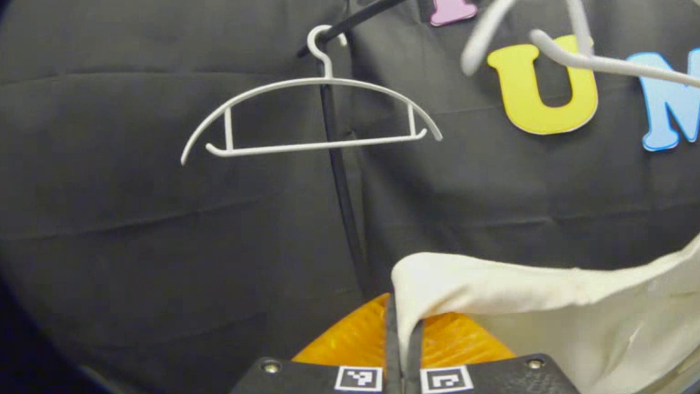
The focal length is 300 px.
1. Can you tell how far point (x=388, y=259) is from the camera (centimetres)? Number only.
93.7
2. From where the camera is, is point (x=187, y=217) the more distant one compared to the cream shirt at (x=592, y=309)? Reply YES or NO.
YES
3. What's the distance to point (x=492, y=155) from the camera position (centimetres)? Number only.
69.1
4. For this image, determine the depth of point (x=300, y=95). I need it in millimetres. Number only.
872
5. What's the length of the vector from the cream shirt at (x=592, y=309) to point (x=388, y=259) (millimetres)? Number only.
818
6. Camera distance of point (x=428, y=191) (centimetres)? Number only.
82.4
